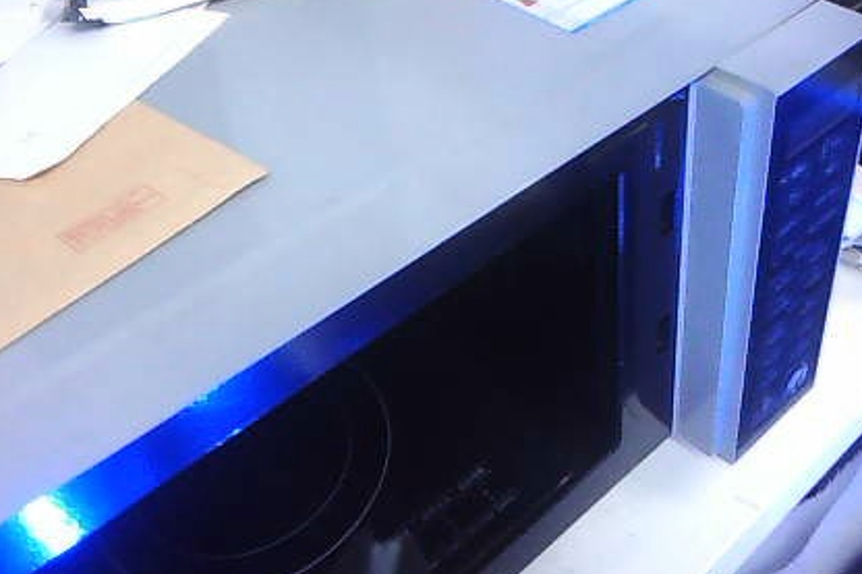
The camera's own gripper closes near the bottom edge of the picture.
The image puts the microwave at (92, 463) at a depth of 10 inches.
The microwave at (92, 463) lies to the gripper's left.
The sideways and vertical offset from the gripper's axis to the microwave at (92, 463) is 4 inches left and 4 inches down.
